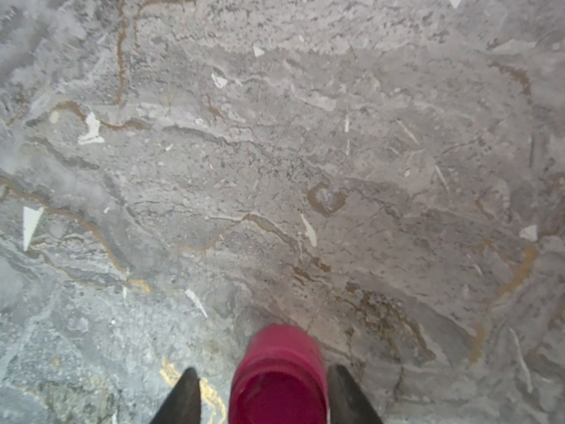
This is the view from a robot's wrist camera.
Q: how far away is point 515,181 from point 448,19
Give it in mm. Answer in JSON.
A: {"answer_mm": 61}
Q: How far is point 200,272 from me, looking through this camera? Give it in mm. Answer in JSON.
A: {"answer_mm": 127}
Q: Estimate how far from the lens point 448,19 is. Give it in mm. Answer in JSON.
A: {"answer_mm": 119}
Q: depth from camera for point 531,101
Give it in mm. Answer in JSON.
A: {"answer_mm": 117}
